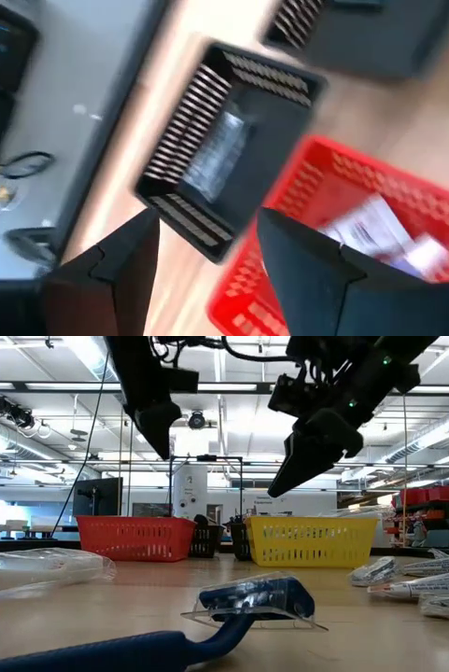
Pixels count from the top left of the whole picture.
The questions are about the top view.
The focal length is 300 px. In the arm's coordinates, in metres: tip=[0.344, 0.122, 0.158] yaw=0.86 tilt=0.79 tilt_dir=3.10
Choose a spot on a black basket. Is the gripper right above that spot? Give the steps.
Black basket: at (227, 149)
Where the gripper would land: (305, 237)
Error right in the picture: about -0.060 m
Error up in the picture: about 0.083 m
Picture right, in the arm's axes = (cos(yaw), sin(yaw)) = (cos(0.86), sin(0.86)) = (0.652, 0.758)
Picture up, in the arm's axes = (-sin(yaw), cos(yaw)) = (-0.758, 0.652)
Move = error right * picture right + error up * picture up = -0.060 * (0.652, 0.758) + 0.083 * (-0.758, 0.652) = (-0.102, 0.009) m
New position = tip + move = (0.344, 0.122) + (-0.102, 0.009) = (0.242, 0.131) m
Length of the move = sqrt((-0.102)^2 + 0.009^2) = 0.102 m
Lined up (within 0.02 m)? 0.102 >= 0.02, so no
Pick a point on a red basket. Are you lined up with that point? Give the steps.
Red basket: at (349, 224)
Where the gripper would land: (305, 237)
Error right in the picture: about 0.034 m
Error up in the picture: about 0.008 m
Picture right, in the arm's axes = (cos(yaw), sin(yaw)) = (cos(0.86), sin(0.86)) = (0.652, 0.758)
Picture up, in the arm's axes = (-sin(yaw), cos(yaw)) = (-0.758, 0.652)
Move = error right * picture right + error up * picture up = 0.034 * (0.652, 0.758) + 0.008 * (-0.758, 0.652) = (0.016, 0.031) m
New position = tip + move = (0.344, 0.122) + (0.016, 0.031) = (0.360, 0.153) m
Length of the move = sqrt(0.016^2 + 0.031^2) = 0.035 m
Lined up (within 0.02 m)? 0.035 >= 0.02, so no
